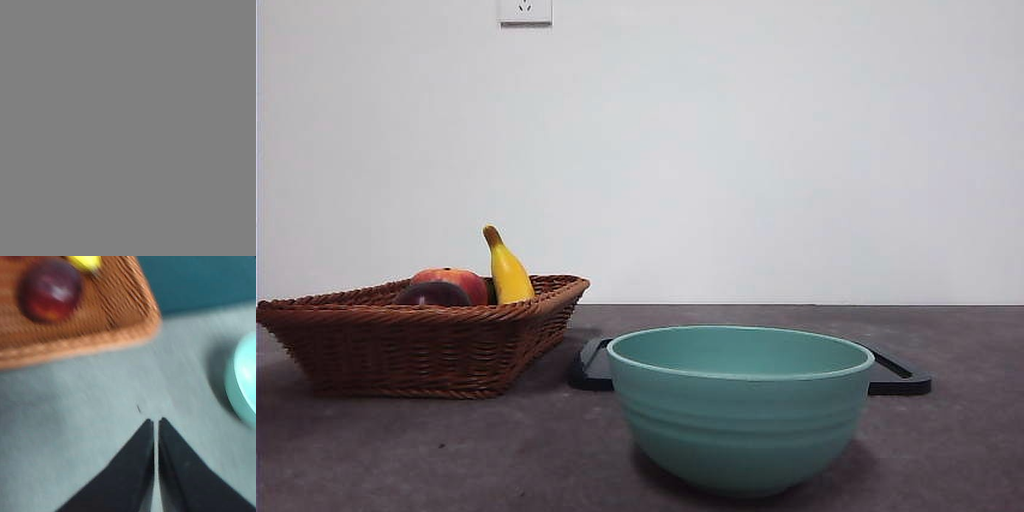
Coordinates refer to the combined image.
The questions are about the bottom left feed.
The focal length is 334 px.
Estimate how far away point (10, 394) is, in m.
0.32
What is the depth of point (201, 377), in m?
0.41
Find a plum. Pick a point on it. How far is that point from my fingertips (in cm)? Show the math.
Where the fingertips would meet: pixel (159, 428), depth ≈ 12.3 cm
Plum: pixel (49, 290), depth ≈ 30.9 cm
Forward = object depth - fingertip depth = 30.9 - 12.3 = 18.6 cm
Right of the fingertips ≈ -9.9 cm
Down from the fingertips ≈ -8.2 cm
Total distance = √(forward² + right² + down²) = √(18.6² + (-9.9)² + (-8.2)²) = 22.6 cm
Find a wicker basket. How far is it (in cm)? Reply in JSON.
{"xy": [137, 296], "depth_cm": 35.8}
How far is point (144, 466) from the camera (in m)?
0.09
